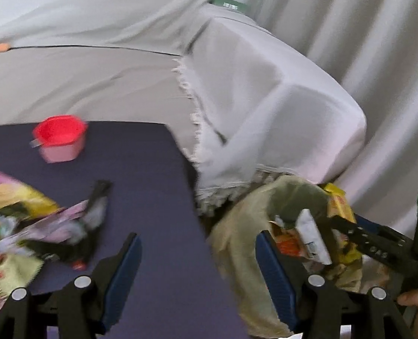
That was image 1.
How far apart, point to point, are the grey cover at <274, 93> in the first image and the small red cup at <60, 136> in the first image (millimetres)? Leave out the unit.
317
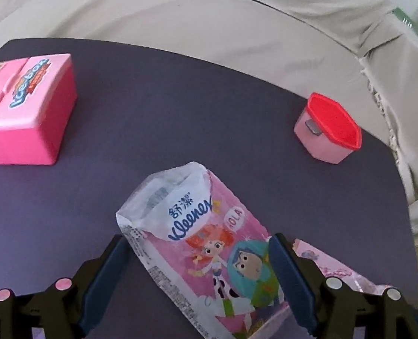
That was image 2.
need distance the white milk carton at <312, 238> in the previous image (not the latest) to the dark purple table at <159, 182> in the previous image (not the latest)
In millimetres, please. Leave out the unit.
221
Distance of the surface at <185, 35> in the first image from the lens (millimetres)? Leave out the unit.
737
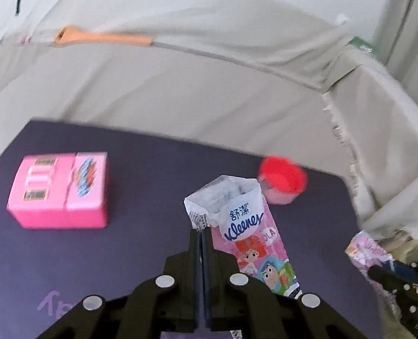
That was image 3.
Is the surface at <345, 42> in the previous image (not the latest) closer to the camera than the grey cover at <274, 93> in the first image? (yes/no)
No.
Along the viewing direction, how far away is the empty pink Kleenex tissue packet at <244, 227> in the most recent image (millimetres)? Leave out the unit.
139
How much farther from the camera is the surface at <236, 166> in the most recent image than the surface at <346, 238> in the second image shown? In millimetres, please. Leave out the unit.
182
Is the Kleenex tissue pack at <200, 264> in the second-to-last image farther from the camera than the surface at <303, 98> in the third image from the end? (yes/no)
No.
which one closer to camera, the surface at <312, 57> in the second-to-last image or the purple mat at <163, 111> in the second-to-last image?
purple mat at <163, 111> in the second-to-last image
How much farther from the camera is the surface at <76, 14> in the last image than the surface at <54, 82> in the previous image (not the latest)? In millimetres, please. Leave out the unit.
534
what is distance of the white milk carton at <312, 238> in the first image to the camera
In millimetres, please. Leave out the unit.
287
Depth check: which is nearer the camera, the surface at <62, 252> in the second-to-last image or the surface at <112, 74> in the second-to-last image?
surface at <62, 252> in the second-to-last image
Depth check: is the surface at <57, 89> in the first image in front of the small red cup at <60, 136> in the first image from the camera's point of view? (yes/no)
No.
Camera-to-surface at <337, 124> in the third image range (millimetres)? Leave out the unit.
593
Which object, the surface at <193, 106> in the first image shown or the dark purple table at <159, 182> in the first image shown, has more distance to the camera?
surface at <193, 106> in the first image shown
